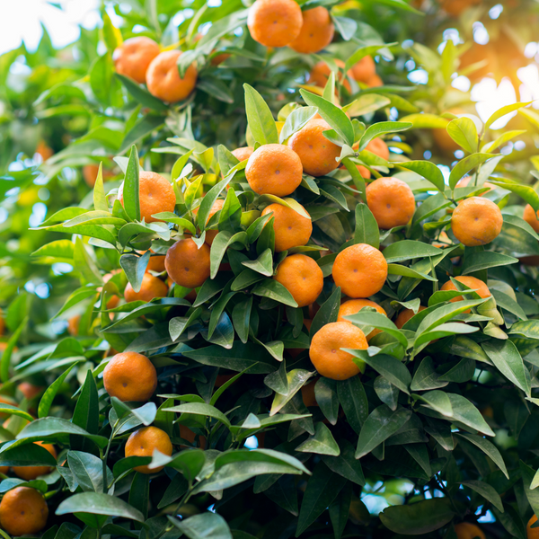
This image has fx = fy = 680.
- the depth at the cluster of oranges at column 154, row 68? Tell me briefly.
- Depth: 87.5 cm.
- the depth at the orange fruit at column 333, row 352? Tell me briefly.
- Depth: 61.8 cm.
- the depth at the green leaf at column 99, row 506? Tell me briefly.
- Depth: 56.8 cm.
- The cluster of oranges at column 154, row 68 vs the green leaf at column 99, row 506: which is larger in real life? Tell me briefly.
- The cluster of oranges, by longest dimension.
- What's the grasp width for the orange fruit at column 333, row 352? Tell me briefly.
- About 5.4 cm.
